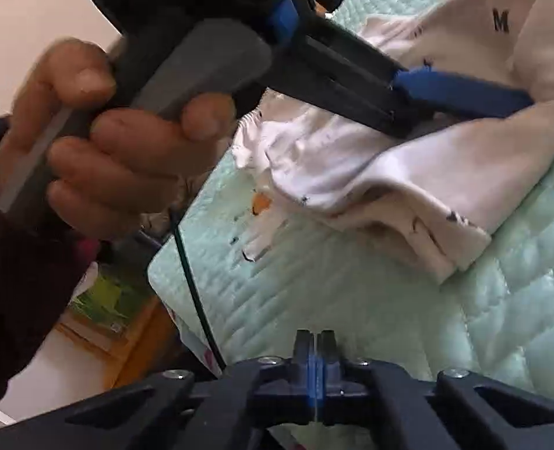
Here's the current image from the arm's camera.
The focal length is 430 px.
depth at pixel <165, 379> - 8.7 cm
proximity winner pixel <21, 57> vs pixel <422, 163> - pixel <422, 163>
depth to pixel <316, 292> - 21.3 cm
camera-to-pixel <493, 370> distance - 10.7 cm
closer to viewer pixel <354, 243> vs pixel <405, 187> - pixel <405, 187>
